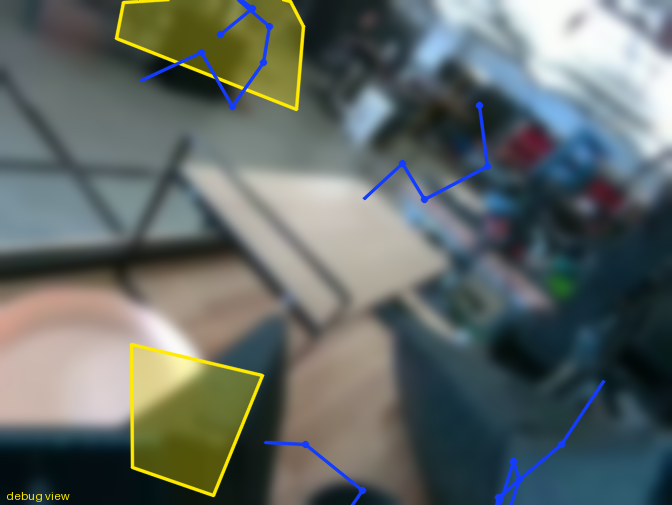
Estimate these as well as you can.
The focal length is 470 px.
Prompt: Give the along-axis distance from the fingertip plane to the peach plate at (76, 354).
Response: 24.1 centimeters.

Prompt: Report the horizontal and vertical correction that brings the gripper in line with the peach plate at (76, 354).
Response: Move 20.0 centimeters left and 15.6 centimeters down.

